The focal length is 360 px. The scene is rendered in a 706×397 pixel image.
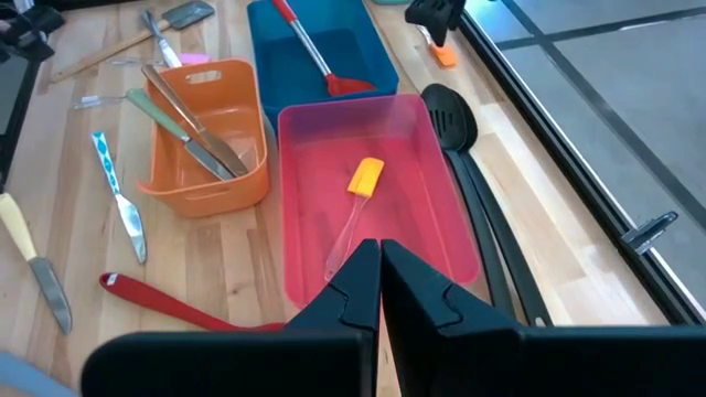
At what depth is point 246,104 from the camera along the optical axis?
52.4 centimetres

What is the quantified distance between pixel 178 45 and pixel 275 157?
0.322m

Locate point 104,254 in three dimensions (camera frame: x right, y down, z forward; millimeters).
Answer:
(-290, 70, 418)

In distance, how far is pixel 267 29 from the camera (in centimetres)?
61.6

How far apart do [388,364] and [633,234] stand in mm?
309

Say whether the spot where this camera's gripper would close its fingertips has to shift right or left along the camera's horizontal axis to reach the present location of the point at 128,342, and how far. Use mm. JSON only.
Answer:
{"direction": "left", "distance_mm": 32}

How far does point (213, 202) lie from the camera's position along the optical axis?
0.417 m

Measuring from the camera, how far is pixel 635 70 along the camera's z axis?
1881mm

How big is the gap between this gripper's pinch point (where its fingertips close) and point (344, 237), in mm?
322

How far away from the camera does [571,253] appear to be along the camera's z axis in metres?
0.415

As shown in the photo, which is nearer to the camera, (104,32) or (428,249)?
(428,249)

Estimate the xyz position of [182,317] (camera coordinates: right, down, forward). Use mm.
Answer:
(-176, 128, 373)

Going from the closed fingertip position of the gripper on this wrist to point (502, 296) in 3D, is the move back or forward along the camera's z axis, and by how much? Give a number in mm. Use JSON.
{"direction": "forward", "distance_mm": 271}

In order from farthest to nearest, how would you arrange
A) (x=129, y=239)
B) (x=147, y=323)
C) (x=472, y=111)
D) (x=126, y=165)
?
(x=472, y=111) → (x=126, y=165) → (x=129, y=239) → (x=147, y=323)

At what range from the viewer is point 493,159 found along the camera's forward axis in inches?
19.29

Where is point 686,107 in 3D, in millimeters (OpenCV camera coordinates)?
(1633, -423, 1728)

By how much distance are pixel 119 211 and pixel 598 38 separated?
250.7 cm

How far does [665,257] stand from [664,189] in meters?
0.336

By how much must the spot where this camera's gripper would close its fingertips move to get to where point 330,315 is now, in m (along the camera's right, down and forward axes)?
(-0.014, 0.003, -0.046)

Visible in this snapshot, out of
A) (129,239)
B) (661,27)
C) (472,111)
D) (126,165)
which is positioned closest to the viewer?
(129,239)

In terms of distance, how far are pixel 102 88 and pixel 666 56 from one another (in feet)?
8.509

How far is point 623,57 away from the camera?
1.937 m

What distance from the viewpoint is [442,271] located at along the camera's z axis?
15.93 inches

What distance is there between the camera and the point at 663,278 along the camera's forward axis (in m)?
0.383

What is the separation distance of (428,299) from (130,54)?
0.726 m

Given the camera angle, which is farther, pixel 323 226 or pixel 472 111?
pixel 472 111

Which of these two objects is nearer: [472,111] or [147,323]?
[147,323]
